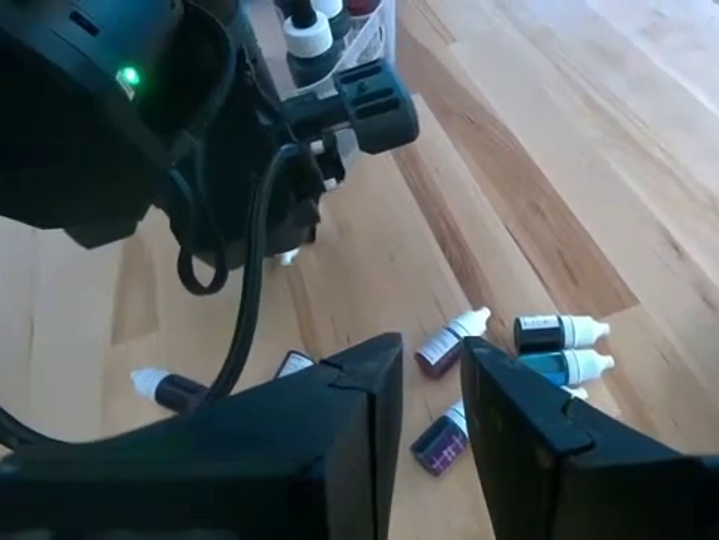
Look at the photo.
Prompt: Tell me whether the point at (125,419) is closer to the camera than the point at (159,125). Answer yes or no.
Response: No.

Prompt: Of the point at (480,132) and the point at (460,266), which is a longer way from the camera?
Response: The point at (480,132).

Prompt: Tell me the distance between the camera and the point at (99,407).
Response: About 11.4 inches.

Prompt: Using depth, how far is the point at (487,324) from the point at (125,419)?
Response: About 8.4 inches.

Prompt: In this picture, how far from the camera is the point at (487,324)?
Response: About 10.8 inches.

Prompt: quick q: the point at (423,390) under 7 inches from the cam? Answer yes or no.
Response: No.

Prompt: Could you tell me how far apart the point at (460,266) and the point at (159,125) really are?
Response: About 7.7 inches.

